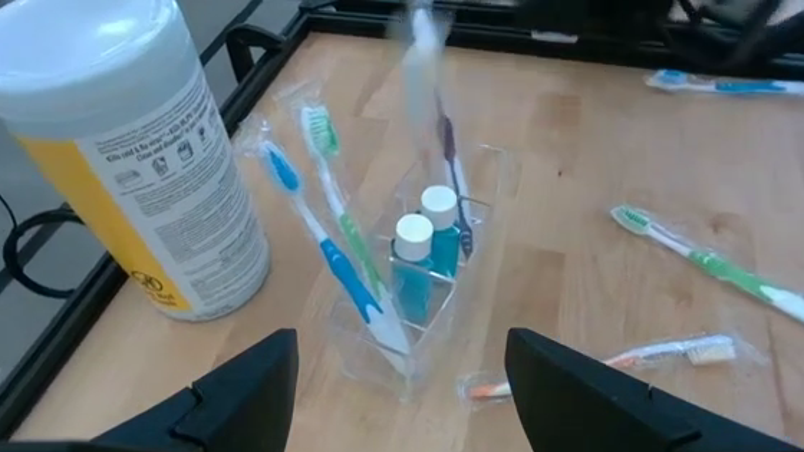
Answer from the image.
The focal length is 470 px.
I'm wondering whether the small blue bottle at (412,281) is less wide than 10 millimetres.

No

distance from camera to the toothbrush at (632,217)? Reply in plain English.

It's 386 millimetres away.

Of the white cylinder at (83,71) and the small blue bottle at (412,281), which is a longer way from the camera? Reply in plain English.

The small blue bottle, it's more distant.

